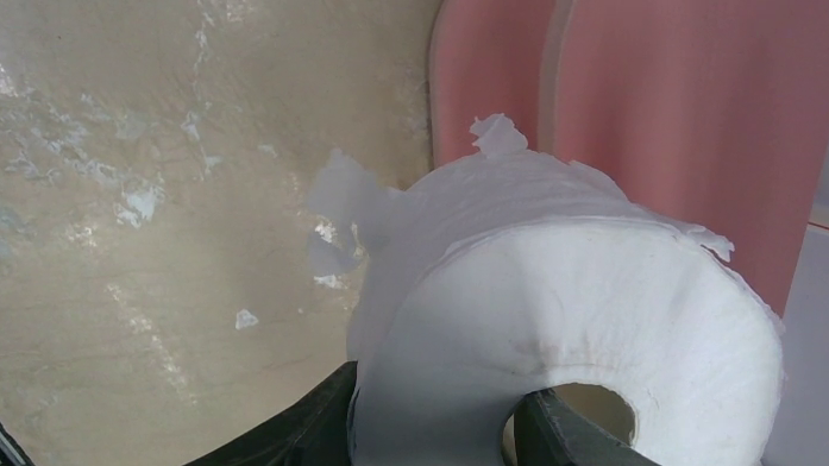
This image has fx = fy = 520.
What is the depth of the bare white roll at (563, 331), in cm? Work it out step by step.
Real size ≈ 9.4 cm
Edge pixels: (358, 370), (756, 296)
Apparent size = √((756 − 358)² + (370 − 296)²) = 405 px
Distance = focal length × real size ÷ apparent size = 520 × 9.4 ÷ 405 = 12.1 cm
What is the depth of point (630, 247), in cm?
11.0
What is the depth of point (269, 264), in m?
0.39
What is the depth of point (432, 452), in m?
0.12
